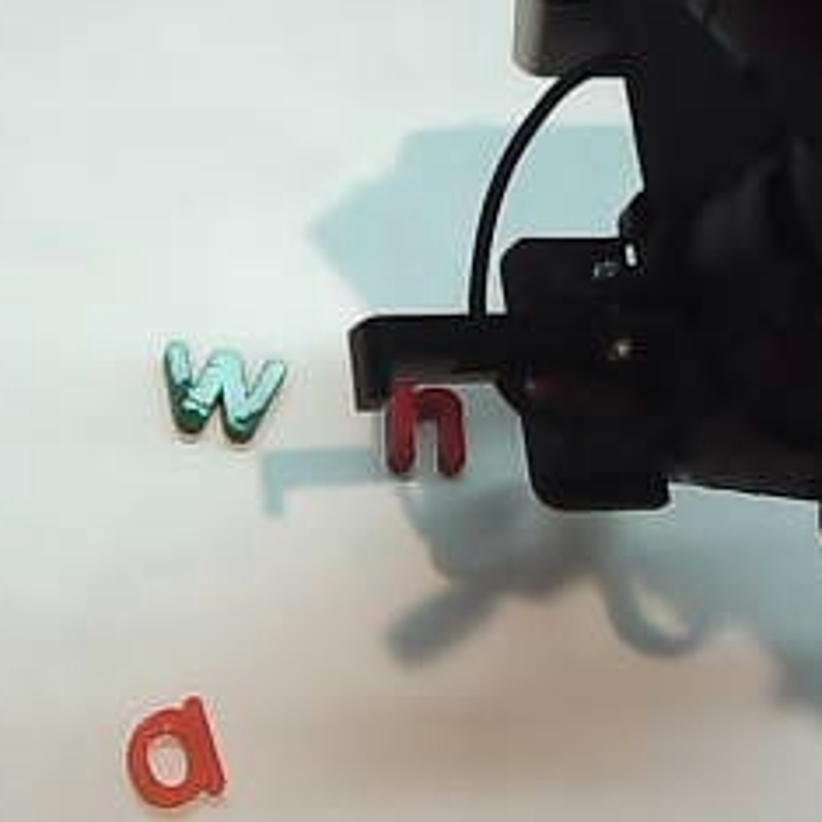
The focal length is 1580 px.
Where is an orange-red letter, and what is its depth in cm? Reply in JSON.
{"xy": [180, 725], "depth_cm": 38.1}
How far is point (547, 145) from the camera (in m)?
0.474
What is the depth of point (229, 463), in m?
0.415
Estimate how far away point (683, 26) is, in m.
0.306
